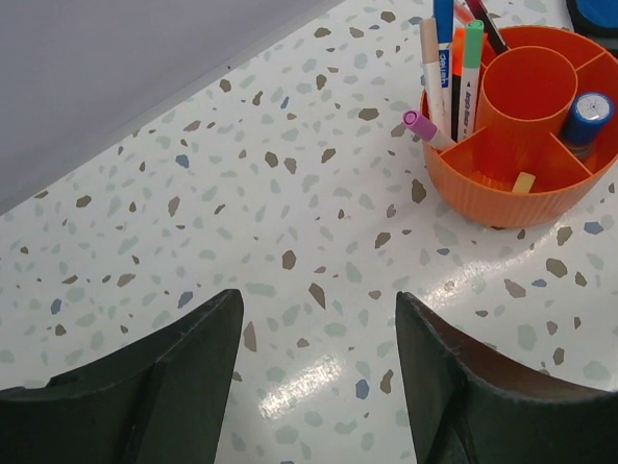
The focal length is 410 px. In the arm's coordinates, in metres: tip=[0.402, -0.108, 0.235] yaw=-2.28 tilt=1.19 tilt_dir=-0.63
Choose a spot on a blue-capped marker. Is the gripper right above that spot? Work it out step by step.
Blue-capped marker: at (443, 2)
Spot straight below the gripper: (377, 345)
Offset right in the image ≈ 0.069 m
Offset up in the image ≈ 0.230 m
Image right, in the arm's axes = (cos(yaw), sin(yaw)) = (cos(-2.28), sin(-2.28)) = (-0.651, -0.759)
Image up, in the arm's axes = (-sin(yaw), cos(yaw)) = (0.759, -0.651)
Move = offset right · image right + offset up · image up = 0.069 · (-0.651, -0.759) + 0.230 · (0.759, -0.651) = (0.130, -0.202) m
Target = tip + move = (0.402, -0.108) + (0.130, -0.202) = (0.532, -0.310) m
Distance to move = √(0.130² + (-0.202)²) = 0.240 m
Lined up (within 0.02 m)? 0.240 ≥ 0.02, so no
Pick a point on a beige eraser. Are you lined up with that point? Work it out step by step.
Beige eraser: at (524, 181)
Spot straight below the gripper: (377, 345)
Offset right in the image ≈ 0.128 m
Offset up in the image ≈ 0.121 m
Image right, in the arm's axes = (cos(yaw), sin(yaw)) = (cos(-2.28), sin(-2.28)) = (-0.651, -0.759)
Image up, in the arm's axes = (-sin(yaw), cos(yaw)) = (0.759, -0.651)
Move = offset right · image right + offset up · image up = 0.128 · (-0.651, -0.759) + 0.121 · (0.759, -0.651) = (0.009, -0.176) m
Target = tip + move = (0.402, -0.108) + (0.009, -0.176) = (0.411, -0.284) m
Distance to move = √(0.009² + (-0.176)²) = 0.176 m
Lined up (within 0.02 m)? 0.176 ≥ 0.02, so no
